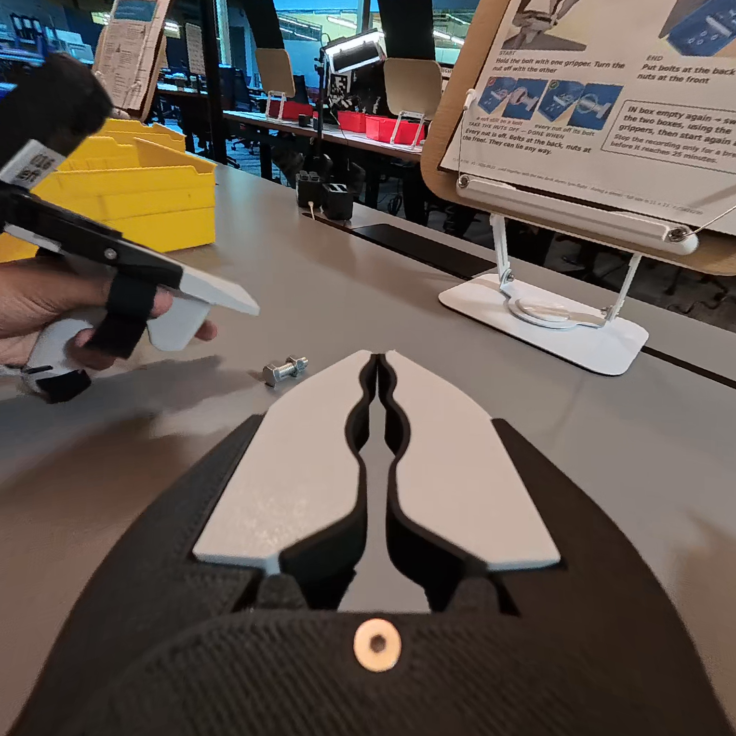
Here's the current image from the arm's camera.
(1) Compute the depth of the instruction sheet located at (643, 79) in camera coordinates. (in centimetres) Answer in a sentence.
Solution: The instruction sheet located at (643, 79) sits 31.3 centimetres from the camera.
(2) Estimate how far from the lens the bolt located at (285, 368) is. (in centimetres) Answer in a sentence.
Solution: The distance between the lens and the bolt located at (285, 368) is 32.0 centimetres.
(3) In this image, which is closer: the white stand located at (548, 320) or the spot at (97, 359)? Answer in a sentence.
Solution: Comparing how far the white stand located at (548, 320) and the spot at (97, 359) are from the camera, the nearer is the spot at (97, 359).
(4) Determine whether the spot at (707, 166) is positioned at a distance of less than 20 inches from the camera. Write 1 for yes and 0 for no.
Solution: 1
